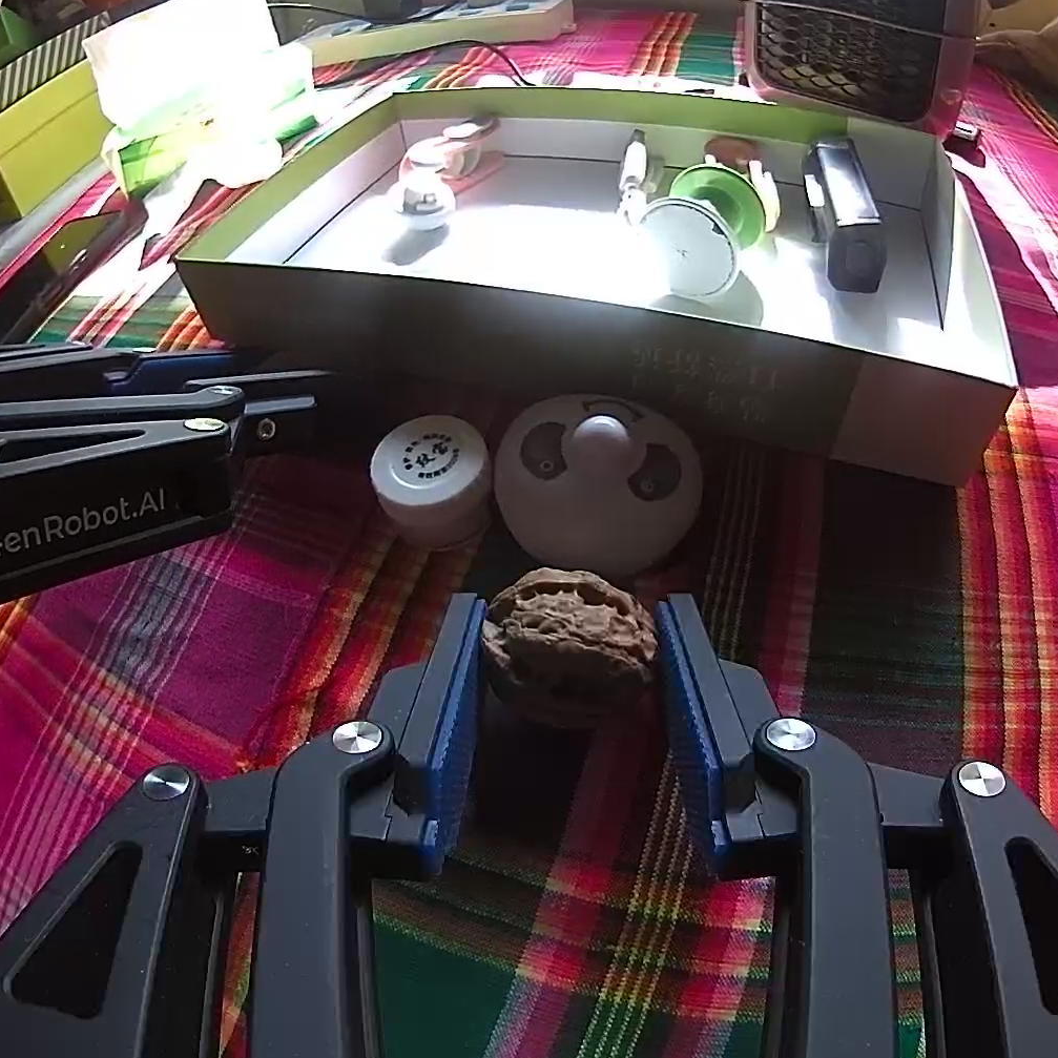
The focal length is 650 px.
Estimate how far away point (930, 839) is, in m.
0.06
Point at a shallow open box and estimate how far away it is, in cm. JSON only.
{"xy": [592, 356], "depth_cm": 15.1}
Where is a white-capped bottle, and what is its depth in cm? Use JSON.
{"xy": [431, 469], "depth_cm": 13.9}
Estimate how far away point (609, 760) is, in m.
0.11
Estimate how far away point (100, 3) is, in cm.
41.9
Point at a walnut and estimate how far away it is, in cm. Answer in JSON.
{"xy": [571, 658], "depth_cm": 10.4}
